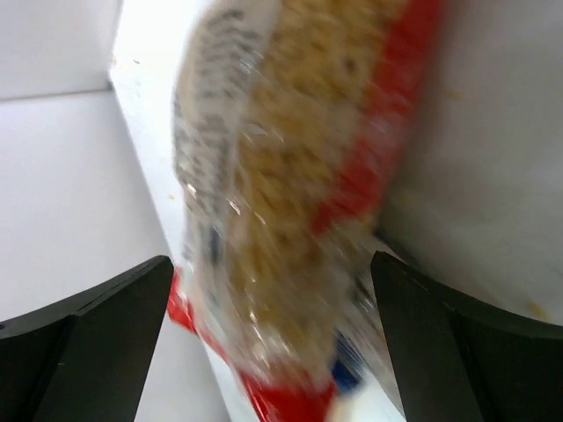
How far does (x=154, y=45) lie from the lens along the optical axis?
35.2 centimetres

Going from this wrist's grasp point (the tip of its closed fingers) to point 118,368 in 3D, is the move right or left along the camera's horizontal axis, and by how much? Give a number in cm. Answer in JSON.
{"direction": "left", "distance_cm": 4.3}

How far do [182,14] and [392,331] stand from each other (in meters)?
0.284

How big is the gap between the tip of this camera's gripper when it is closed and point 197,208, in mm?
38

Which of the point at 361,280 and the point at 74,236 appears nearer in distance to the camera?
the point at 361,280

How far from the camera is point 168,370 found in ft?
1.976

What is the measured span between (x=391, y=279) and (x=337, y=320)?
4.1 cm

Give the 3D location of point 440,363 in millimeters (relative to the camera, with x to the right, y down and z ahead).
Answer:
(38, 36, 83)

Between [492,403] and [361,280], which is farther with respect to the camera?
[361,280]

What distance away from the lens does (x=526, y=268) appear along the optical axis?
125mm

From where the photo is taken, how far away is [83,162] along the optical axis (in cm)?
57.8

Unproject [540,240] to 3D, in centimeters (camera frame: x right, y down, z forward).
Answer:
(8.8, 0.9, 11.8)

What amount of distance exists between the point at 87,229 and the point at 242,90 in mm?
545

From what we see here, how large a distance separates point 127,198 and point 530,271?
1.985 feet

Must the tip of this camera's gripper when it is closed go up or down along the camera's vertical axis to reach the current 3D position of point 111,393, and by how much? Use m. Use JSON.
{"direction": "down", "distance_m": 0.031}

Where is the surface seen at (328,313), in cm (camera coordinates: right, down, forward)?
(1.9, 4.2, 14.6)

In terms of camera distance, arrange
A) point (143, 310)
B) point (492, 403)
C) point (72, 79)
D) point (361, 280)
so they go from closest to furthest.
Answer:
1. point (492, 403)
2. point (143, 310)
3. point (361, 280)
4. point (72, 79)

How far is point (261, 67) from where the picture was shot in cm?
11.9

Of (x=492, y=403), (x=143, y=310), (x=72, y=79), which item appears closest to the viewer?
(x=492, y=403)

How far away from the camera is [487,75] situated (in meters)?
0.115

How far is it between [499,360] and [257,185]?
0.291 ft

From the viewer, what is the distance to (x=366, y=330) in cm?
15.8

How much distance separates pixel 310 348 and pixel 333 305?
2.0cm

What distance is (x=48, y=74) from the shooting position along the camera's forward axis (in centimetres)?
52.1

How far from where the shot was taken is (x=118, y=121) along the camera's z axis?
2.017 feet

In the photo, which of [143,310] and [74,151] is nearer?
[143,310]

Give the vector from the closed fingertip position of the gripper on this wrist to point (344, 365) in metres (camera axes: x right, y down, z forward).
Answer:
(0.041, 0.070, 0.053)
